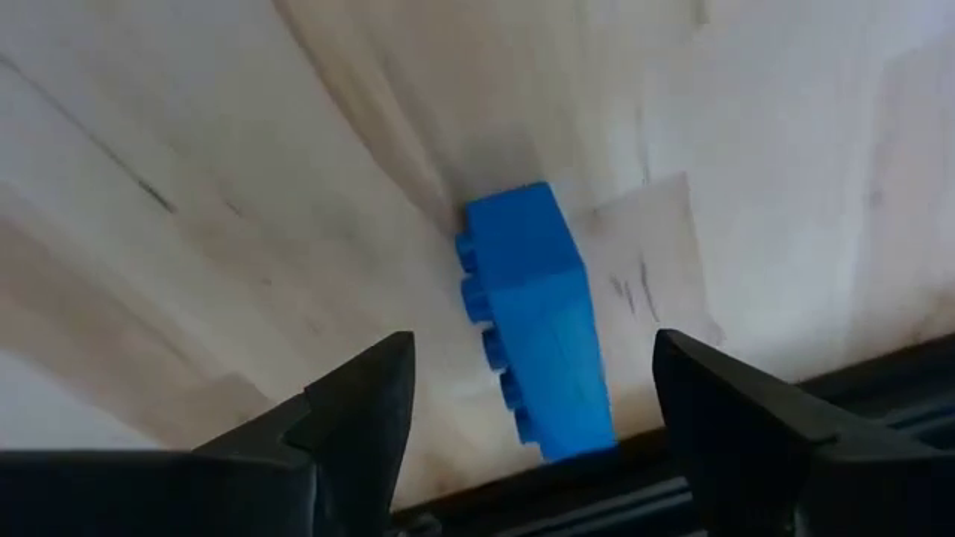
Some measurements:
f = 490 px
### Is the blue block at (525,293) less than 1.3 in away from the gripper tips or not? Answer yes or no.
yes

